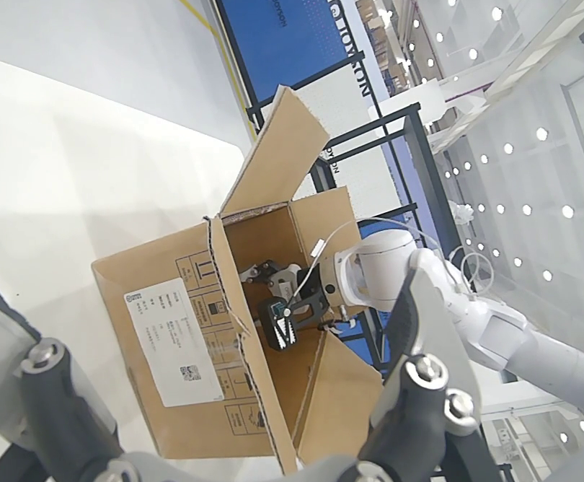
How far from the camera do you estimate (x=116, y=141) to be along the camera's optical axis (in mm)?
440

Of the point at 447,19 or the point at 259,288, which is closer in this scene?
the point at 259,288

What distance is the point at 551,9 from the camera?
4077 millimetres

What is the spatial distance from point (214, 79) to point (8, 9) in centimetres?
188.8

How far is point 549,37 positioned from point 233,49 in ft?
11.633

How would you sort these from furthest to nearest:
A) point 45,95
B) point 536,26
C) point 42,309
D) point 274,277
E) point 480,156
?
point 480,156 → point 536,26 → point 274,277 → point 45,95 → point 42,309

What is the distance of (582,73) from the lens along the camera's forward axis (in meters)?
4.352

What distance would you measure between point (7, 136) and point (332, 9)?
3428mm

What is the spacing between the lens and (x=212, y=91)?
2732 millimetres

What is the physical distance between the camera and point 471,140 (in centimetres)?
634.8

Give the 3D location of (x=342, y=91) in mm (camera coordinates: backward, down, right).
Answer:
(-3145, -1305, 432)

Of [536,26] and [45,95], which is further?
[536,26]

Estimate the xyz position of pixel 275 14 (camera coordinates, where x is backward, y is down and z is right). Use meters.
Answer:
(-3.201, -2.068, -0.152)

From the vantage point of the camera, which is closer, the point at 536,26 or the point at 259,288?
the point at 259,288

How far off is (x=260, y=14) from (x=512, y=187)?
185.87 inches

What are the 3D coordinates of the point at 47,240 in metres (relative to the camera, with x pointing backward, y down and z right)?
(-0.297, -0.001, -0.231)

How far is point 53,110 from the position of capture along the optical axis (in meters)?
0.349

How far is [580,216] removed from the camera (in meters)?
4.874

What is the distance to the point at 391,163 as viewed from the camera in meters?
3.124

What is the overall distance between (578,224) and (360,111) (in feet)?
12.418

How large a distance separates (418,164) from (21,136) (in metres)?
1.129

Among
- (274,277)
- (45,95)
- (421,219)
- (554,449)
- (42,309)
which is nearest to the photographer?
(42,309)

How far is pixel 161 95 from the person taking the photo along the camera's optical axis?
193.7 cm
